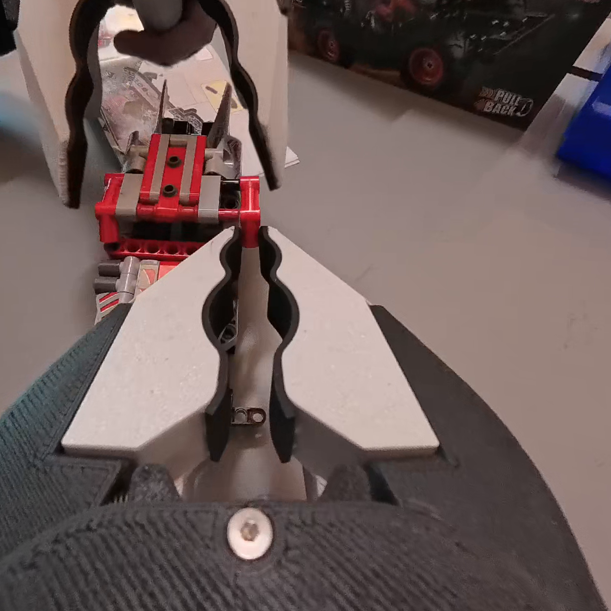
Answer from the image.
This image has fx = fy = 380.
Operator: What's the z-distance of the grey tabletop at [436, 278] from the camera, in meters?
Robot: 0.258 m.
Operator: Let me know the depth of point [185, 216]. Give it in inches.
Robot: 5.6 in.
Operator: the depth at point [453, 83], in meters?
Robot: 0.345 m.
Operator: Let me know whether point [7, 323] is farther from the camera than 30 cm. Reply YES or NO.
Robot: NO.
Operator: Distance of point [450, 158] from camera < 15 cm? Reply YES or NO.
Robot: NO.
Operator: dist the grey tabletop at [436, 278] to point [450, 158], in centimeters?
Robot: 12.6 cm.
